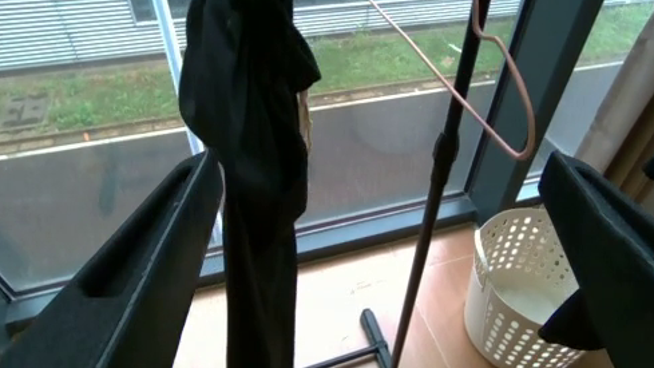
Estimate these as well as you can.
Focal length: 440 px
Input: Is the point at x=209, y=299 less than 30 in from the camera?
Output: nope
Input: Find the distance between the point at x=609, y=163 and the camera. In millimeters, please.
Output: 1005 mm
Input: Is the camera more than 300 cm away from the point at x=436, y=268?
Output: nope
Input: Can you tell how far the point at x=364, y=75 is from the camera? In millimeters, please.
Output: 1093 mm
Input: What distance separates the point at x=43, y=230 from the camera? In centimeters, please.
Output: 109.6 cm
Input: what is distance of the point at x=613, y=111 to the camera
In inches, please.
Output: 37.0 in
